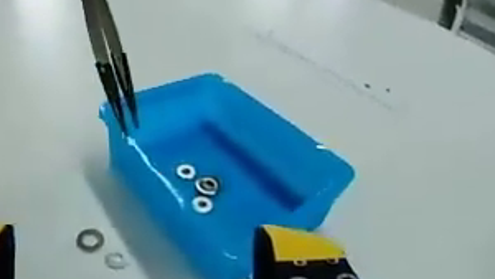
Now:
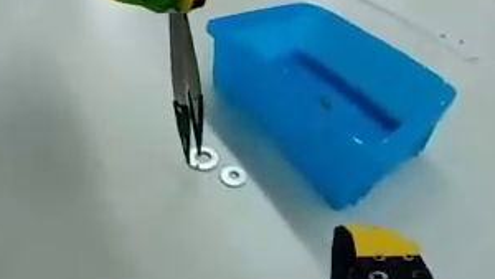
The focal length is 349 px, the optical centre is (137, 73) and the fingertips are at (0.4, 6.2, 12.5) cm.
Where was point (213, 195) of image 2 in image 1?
[98, 276]
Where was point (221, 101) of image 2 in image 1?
[117, 178]
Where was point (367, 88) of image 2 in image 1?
[271, 162]
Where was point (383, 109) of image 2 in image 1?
[287, 185]
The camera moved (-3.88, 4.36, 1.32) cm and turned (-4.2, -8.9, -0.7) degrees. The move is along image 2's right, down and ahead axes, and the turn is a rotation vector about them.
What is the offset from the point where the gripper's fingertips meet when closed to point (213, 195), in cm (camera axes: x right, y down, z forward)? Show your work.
Same point in image 1: (98, 276)
Lens distortion: too large to triangulate
Estimated depth ≈ 19.0 cm
Right of the camera ≈ 4.4 cm
Down from the camera ≈ 7.1 cm
Offset = (right, down, depth) − fingertips = (4.4, 7.1, 19.0) − (0.4, 6.2, 12.5) = (4.0, 0.9, 6.5) cm
If I closed now, would that point be between the fingertips? no
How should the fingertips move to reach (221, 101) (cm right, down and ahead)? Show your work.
Same point in image 1: (117, 178)
Lens distortion: small
Corrected for the turn = (117, 178) rotated by (4.2, 8.9, 0.7) degrees = (170, 151)
Parallax in x = 170 − 221 = -51 px
Pixels from centre = 170 − 137 = 33 px
Depth = (focal length × move right − pixels from centre × move ahead) / parallax = (349 × (-3.88) − 33 × 1.32) / (-51) = (-1354.12 − 43.56) / (-51) = -1397.68 / (-51) = 27.4 cm
Right of the camera ≈ 6.8 cm
Down from the camera ≈ 2.3 cm
Offset = (right, down, depth) − fingertips = (6.8, 2.3, 27.4) − (0.4, 6.2, 12.5) = (6.4, -3.9, 14.9) cm
If I closed now, would that point be between the fingertips? no
